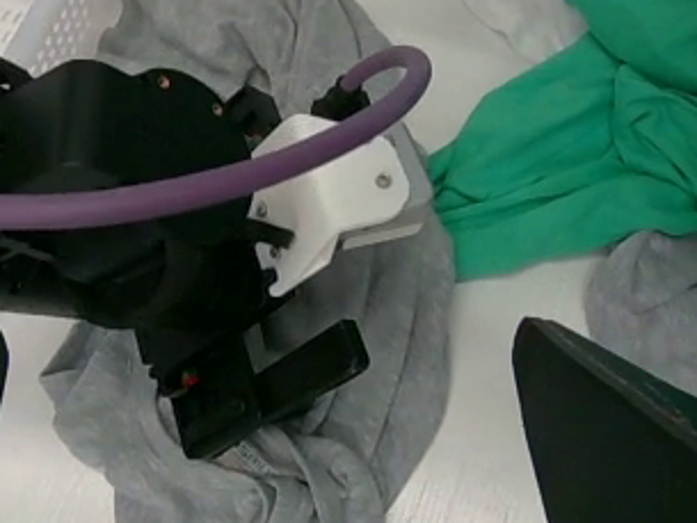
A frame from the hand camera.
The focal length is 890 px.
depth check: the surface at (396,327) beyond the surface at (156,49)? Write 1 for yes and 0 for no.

0

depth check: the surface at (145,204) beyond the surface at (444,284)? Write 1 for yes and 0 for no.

0

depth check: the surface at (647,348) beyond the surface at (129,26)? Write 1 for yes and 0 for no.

0

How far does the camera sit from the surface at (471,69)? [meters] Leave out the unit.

0.544

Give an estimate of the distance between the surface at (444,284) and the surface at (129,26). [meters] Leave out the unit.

0.275

